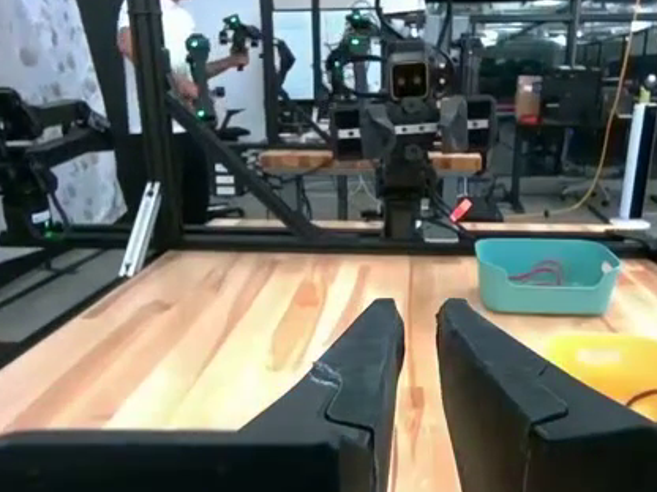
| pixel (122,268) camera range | 72.5 cm. |
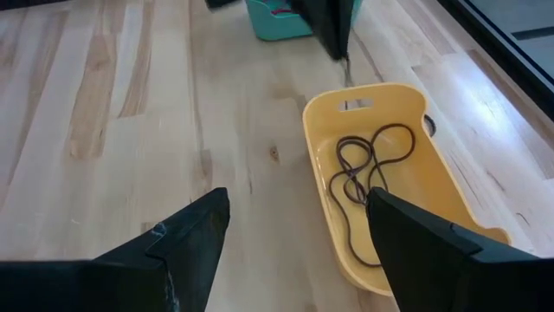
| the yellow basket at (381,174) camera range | 24.7 cm. |
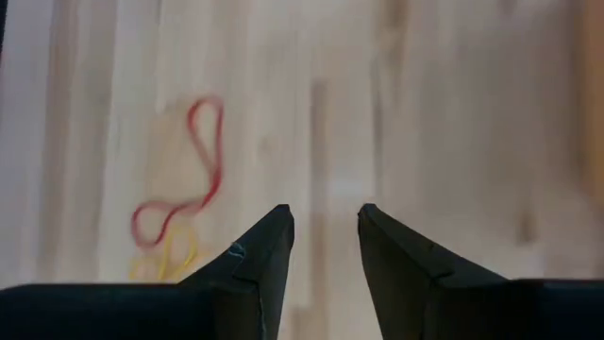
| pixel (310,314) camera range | 20.0 cm. |
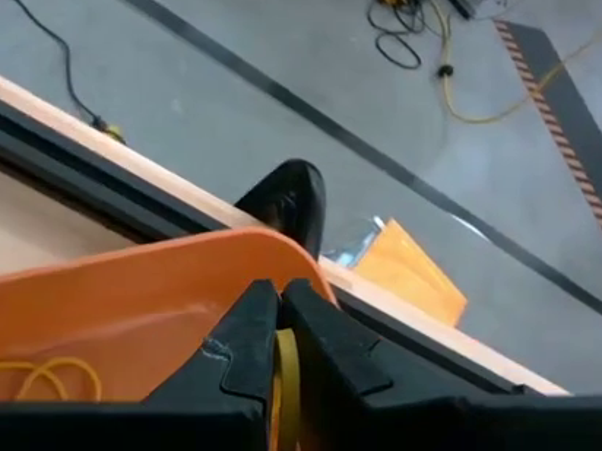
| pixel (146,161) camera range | 22.4 cm. |
